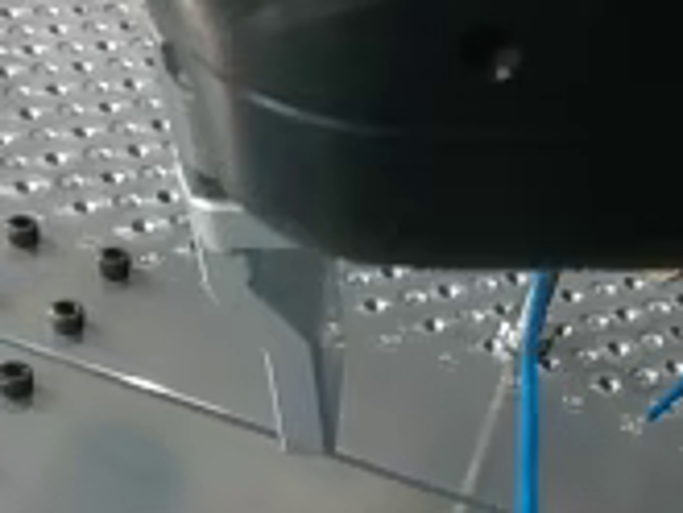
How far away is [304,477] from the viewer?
0.343m

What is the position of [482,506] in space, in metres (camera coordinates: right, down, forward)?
(0.039, 0.070, 0.347)

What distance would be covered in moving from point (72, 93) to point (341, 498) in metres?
0.210

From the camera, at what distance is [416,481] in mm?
350

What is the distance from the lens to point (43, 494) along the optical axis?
0.324m

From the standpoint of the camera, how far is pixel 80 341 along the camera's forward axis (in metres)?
0.372

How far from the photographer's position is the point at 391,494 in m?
0.344

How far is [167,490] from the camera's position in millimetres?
332

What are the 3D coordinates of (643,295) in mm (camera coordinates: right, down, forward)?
(107, 14, 438)

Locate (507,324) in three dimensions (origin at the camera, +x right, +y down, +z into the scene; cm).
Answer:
(5.5, 2.2, 41.3)

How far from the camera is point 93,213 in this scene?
0.423 metres

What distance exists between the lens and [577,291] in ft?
1.420

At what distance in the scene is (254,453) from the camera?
0.348 metres

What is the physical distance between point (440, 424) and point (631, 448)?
0.196ft
